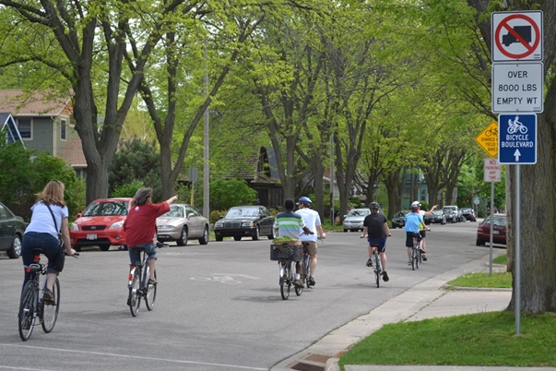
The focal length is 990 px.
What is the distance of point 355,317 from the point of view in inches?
611

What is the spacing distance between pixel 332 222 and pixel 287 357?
55514 millimetres

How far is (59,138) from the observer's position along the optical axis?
67460 millimetres

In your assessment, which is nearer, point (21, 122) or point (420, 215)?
point (420, 215)

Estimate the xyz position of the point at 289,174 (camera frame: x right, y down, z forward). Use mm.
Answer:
(687, -607, 56599)

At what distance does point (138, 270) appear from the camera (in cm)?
1477

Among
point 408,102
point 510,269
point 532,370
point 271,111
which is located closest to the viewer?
point 532,370

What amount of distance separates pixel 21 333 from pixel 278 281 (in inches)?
378

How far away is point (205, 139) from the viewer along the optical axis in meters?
46.0

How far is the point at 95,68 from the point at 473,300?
26.0 m

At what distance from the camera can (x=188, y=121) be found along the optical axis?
62340 millimetres

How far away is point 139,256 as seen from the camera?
48.8ft

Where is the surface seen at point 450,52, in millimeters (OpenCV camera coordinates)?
(2878, -2224, 16499)

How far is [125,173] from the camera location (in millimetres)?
60381

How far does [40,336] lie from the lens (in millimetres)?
12168

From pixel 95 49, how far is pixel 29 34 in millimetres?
4687

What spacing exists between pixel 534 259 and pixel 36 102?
5888 cm

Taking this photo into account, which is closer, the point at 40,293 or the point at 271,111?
the point at 40,293

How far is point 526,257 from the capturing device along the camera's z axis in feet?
40.8

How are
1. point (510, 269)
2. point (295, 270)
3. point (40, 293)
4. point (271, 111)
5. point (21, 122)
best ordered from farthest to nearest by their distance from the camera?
1. point (21, 122)
2. point (271, 111)
3. point (510, 269)
4. point (295, 270)
5. point (40, 293)

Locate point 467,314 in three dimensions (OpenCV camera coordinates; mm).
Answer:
(2637, 1786, 13700)

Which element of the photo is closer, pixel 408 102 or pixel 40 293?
pixel 40 293

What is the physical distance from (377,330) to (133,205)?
4337mm
